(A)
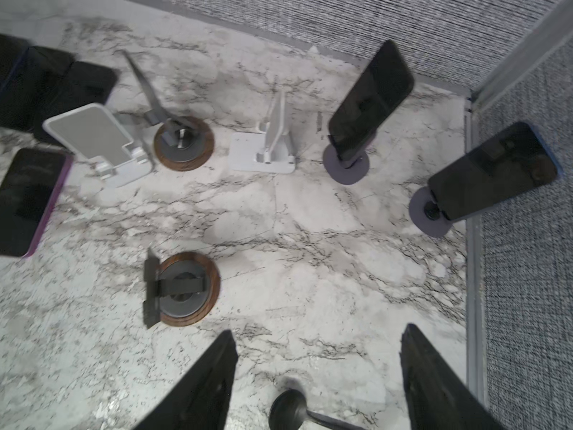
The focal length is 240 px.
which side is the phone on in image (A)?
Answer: right
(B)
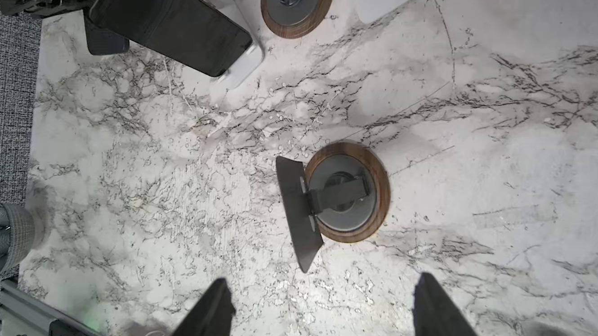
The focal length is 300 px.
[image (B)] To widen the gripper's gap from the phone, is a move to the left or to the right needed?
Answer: right
